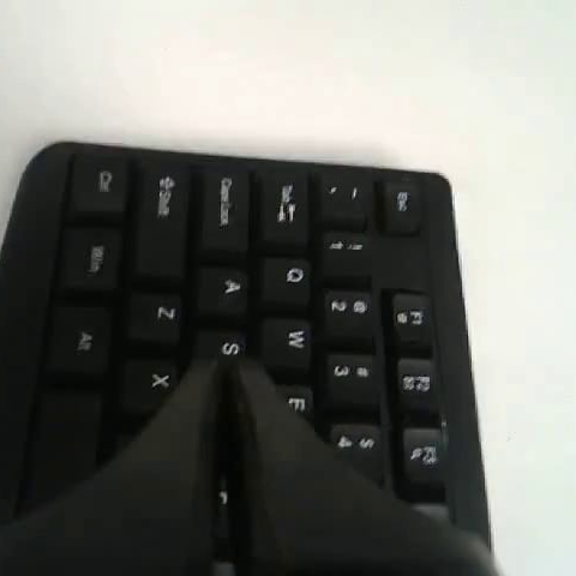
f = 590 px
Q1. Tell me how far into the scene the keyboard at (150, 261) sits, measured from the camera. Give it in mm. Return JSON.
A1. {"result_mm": 172}

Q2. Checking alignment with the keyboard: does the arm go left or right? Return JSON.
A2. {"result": "left"}

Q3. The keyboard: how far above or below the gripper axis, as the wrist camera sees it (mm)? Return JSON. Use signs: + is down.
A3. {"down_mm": -14}

